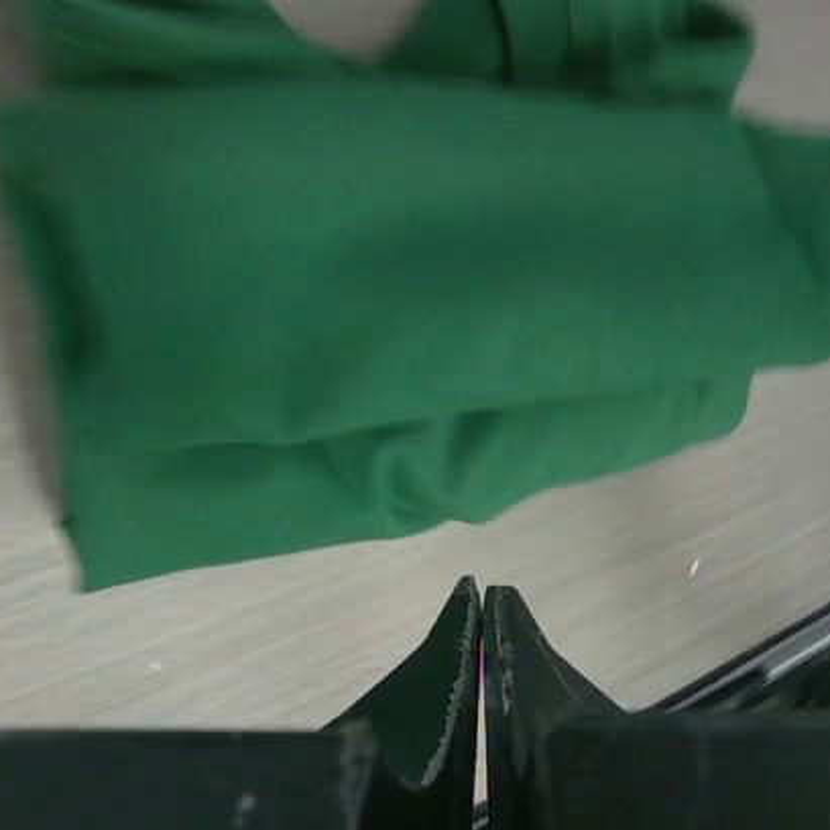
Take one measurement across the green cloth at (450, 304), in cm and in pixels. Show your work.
Actual span ~ 14.6 cm
Endpoints: (405, 39), (487, 516)
Apparent span = sqrt((487 - 405)**2 + (516 - 39)**2) = 484 px
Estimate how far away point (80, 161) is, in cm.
15.8
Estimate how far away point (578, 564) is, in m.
0.39
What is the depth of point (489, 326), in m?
0.20
